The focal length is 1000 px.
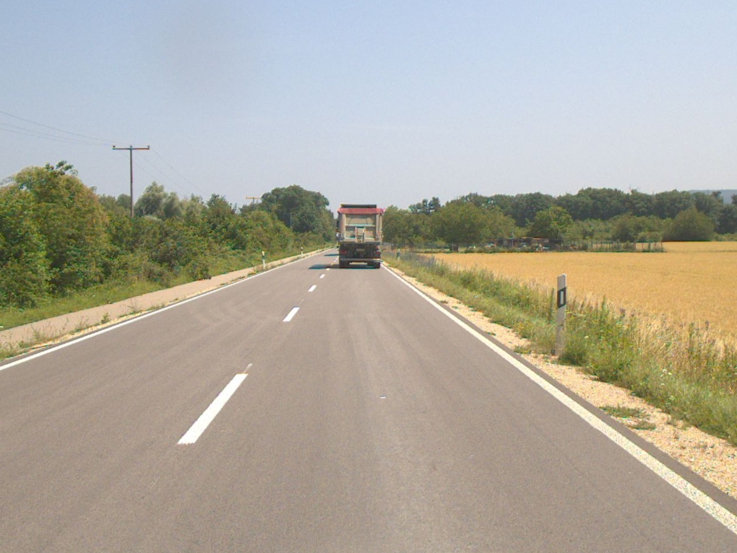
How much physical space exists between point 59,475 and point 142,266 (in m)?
38.0

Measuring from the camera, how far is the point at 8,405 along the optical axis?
1008 centimetres

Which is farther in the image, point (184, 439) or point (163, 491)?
point (184, 439)

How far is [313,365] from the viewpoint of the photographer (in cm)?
1267

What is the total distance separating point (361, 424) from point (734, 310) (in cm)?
2451

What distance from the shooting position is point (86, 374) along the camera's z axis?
12.4 meters

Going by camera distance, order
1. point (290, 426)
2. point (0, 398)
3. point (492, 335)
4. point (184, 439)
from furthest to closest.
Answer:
point (492, 335) > point (0, 398) > point (290, 426) > point (184, 439)

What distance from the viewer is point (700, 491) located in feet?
20.8

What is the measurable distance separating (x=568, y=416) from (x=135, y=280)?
1291 inches

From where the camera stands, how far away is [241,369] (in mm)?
12402

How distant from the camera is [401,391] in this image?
415 inches

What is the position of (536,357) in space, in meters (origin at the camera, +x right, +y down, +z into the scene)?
(2.33, 1.07, 13.93)

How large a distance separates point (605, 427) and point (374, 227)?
49.3 meters

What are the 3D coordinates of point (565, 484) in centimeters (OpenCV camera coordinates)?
(128, 129, 657)

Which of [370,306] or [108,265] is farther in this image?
[108,265]

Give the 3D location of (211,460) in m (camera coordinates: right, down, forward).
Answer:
(-1.12, 1.25, 7.16)

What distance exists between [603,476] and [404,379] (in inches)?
186

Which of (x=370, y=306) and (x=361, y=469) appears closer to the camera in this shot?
(x=361, y=469)

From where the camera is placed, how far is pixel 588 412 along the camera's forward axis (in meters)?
9.30

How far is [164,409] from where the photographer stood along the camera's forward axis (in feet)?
31.0

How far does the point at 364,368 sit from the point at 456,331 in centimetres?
533

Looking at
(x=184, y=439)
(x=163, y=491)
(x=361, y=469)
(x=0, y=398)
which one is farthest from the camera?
(x=0, y=398)

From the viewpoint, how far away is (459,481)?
653cm
